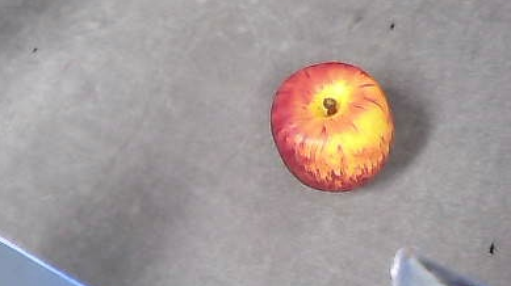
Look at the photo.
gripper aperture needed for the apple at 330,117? 6.5 centimetres.
